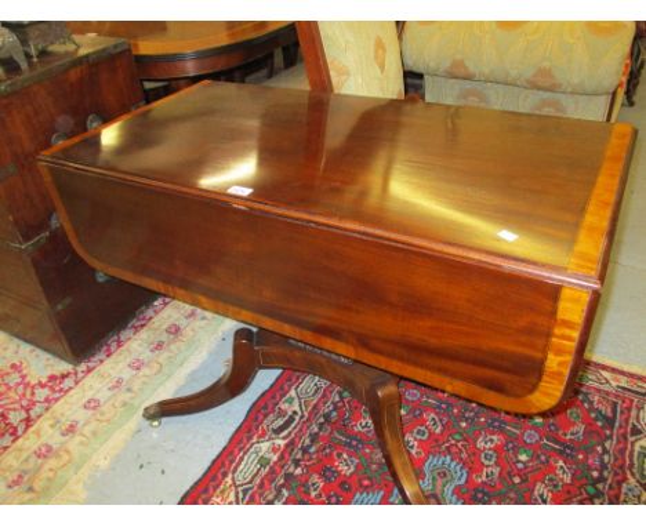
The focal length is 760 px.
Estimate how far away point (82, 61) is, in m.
1.519
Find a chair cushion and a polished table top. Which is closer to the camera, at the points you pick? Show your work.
Chair cushion: at (521, 53), depth ≈ 218.0 cm
Polished table top: at (388, 170), depth ≈ 116.0 cm
Depths: 116.0 < 218.0
Answer: polished table top
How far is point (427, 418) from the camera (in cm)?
156.2
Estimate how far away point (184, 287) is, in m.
1.252
